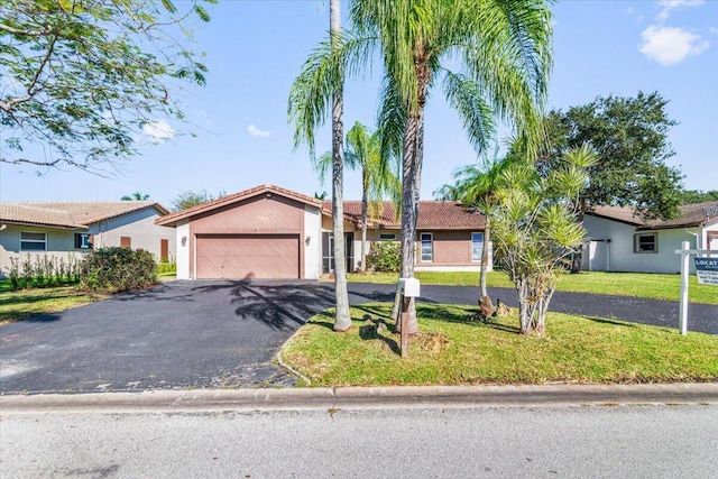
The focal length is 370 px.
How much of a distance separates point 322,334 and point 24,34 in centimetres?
778

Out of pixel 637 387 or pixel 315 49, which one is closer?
pixel 637 387

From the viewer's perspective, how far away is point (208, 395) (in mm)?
4633

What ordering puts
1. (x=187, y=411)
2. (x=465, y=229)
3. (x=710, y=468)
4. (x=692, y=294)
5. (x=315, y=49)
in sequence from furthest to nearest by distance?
1. (x=465, y=229)
2. (x=692, y=294)
3. (x=315, y=49)
4. (x=187, y=411)
5. (x=710, y=468)

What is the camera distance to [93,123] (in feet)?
28.2

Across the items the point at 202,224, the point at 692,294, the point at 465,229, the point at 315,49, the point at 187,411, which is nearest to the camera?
the point at 187,411

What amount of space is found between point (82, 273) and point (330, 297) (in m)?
9.12

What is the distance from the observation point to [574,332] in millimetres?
6852

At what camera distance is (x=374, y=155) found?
17250 millimetres

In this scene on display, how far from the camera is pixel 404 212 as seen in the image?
22.2 ft

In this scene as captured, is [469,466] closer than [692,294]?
Yes

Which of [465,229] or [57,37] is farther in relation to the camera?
[465,229]

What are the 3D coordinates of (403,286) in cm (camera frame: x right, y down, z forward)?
(66, 70, 552)

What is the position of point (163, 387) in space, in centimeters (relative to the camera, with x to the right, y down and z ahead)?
(-257, 194, 490)

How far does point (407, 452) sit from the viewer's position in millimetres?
3402

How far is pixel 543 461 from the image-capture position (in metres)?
3.27

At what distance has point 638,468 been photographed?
3.18 metres

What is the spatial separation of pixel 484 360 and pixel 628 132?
23.9m

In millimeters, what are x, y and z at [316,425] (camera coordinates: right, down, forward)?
(-440, 1946, 3898)

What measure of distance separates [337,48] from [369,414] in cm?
560

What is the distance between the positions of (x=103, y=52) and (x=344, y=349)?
7.70 metres

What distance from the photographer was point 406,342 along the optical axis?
558 cm

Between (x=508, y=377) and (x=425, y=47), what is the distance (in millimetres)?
5407
